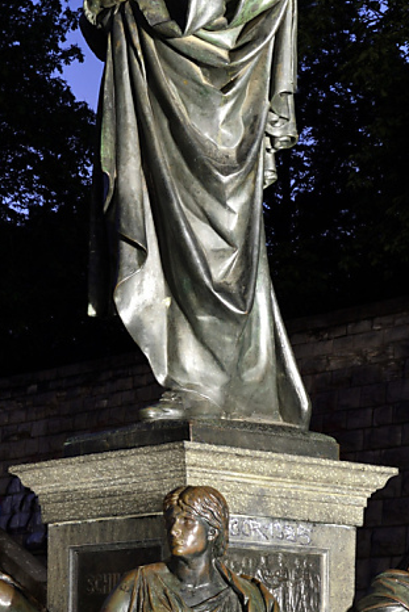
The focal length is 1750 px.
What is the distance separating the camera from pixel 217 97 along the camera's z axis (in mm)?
6233

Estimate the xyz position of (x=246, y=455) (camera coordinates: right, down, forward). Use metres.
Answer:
(0.14, 0.49, 5.71)

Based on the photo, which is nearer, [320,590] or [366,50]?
[320,590]

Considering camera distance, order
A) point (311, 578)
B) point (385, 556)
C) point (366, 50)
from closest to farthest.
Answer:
point (311, 578) → point (385, 556) → point (366, 50)

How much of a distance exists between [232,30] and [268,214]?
19.9 m

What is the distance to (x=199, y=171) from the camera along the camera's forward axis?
619 cm

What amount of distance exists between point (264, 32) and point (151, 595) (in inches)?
85.3

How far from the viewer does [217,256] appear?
6174 millimetres

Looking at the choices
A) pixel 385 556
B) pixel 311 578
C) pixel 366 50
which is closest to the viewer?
pixel 311 578

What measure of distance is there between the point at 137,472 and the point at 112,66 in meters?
1.54

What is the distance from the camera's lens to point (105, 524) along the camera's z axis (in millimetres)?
5882

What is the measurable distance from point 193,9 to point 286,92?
497 mm

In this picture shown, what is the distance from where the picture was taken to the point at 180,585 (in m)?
5.31

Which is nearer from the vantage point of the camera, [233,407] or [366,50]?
[233,407]

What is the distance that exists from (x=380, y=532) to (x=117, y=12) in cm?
1022

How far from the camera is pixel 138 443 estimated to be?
581cm

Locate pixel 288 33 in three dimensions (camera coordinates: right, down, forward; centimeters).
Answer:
(31, -99, 640)

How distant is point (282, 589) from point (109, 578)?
58 cm

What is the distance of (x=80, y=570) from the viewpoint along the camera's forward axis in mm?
5973

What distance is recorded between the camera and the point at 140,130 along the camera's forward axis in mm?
6267

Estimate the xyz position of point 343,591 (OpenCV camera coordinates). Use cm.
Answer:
(48, 99, 605)

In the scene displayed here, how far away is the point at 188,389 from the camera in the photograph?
608cm

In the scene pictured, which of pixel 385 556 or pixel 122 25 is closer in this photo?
pixel 122 25
